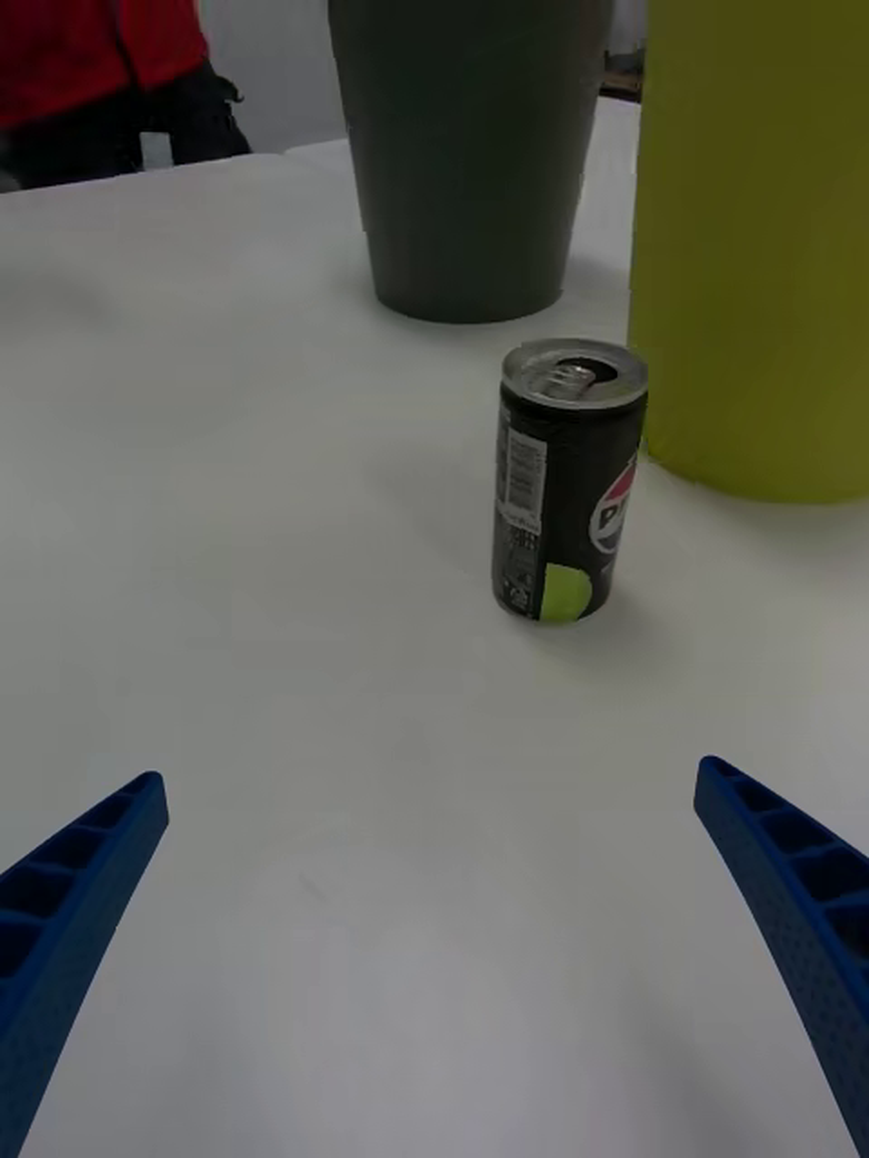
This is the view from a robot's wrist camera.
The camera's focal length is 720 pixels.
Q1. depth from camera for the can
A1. From the viewpoint of this photo, the can is 249mm away.

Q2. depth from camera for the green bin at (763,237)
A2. From the viewpoint of this photo, the green bin at (763,237) is 284mm away.

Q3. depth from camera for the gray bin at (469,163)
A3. From the viewpoint of this photo, the gray bin at (469,163) is 456mm away.

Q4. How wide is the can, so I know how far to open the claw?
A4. The physical width of the can comes out to 50mm.

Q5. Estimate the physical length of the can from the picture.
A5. The physical length of the can comes to roughly 110mm.

